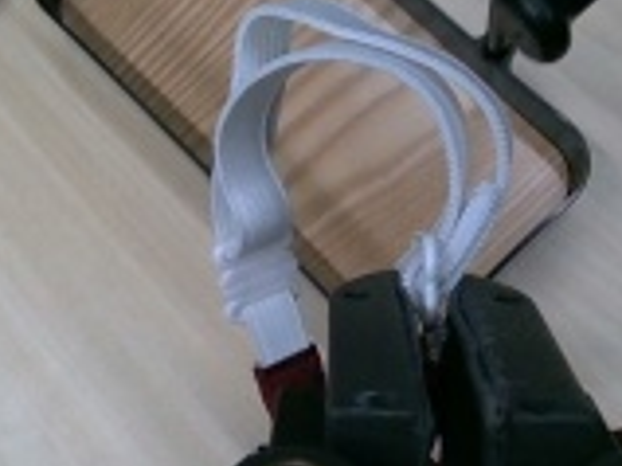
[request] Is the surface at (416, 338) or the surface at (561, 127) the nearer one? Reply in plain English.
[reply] Going with the surface at (416, 338).
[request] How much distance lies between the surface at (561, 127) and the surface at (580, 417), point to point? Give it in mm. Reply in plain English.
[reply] Approximately 236 millimeters.
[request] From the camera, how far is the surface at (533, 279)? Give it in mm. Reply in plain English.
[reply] That's 299 millimeters.
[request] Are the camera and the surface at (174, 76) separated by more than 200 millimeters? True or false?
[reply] True.
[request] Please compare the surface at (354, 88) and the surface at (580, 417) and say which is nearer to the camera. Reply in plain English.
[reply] The closer one is the surface at (580, 417).
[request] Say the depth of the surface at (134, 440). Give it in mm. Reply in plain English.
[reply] 300 millimeters.
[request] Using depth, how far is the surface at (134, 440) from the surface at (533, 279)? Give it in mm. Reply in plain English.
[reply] About 152 millimeters.
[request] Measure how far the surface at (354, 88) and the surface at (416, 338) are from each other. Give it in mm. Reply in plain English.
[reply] ~231 millimeters
